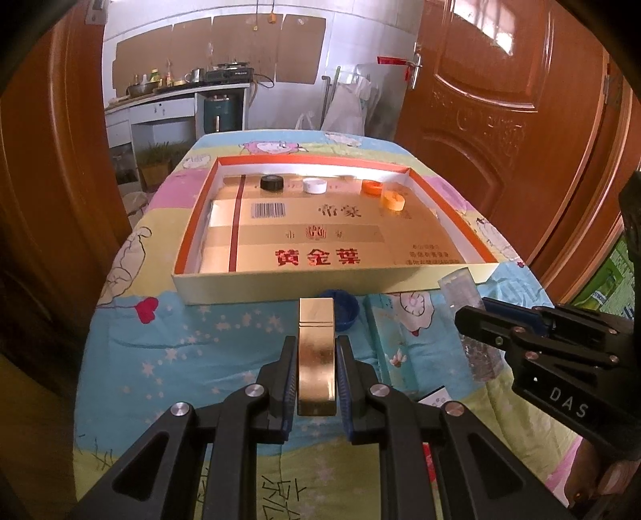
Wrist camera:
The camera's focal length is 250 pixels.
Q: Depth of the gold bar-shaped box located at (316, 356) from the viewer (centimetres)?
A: 11.3cm
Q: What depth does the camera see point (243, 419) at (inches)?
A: 2.5in
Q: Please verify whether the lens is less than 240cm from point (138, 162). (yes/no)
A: yes
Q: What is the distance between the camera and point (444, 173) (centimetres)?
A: 74.5cm
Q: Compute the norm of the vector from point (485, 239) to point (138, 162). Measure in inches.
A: 79.9in
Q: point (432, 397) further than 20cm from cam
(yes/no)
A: no
